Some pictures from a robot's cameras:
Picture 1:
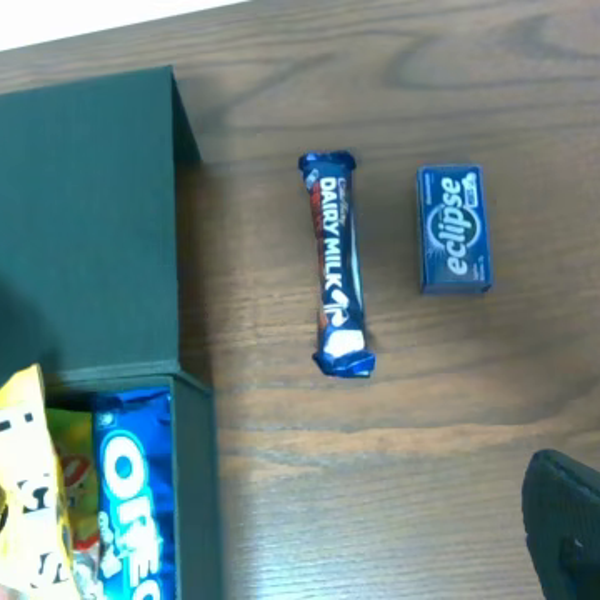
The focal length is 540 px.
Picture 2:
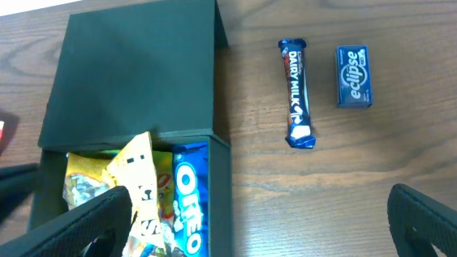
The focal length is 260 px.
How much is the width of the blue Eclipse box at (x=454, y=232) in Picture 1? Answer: 0.039 metres
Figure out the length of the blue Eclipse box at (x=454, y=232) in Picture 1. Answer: 0.079 metres
